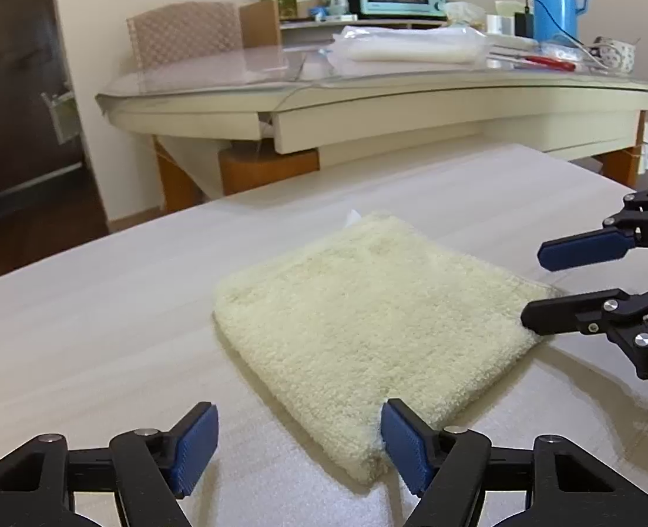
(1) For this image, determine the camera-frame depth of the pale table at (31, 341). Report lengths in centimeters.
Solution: The pale table at (31, 341) sits about 22.8 cm away.
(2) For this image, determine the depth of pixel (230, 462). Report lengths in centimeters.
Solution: Pixel (230, 462) sits about 15.8 cm away.
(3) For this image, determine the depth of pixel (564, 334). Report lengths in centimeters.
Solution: Pixel (564, 334) sits about 20.9 cm away.
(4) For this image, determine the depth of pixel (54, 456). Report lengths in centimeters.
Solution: Pixel (54, 456) sits about 7.1 cm away.
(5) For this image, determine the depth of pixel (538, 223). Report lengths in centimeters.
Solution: Pixel (538, 223) sits about 31.8 cm away.
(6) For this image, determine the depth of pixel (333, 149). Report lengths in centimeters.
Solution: Pixel (333, 149) sits about 43.5 cm away.
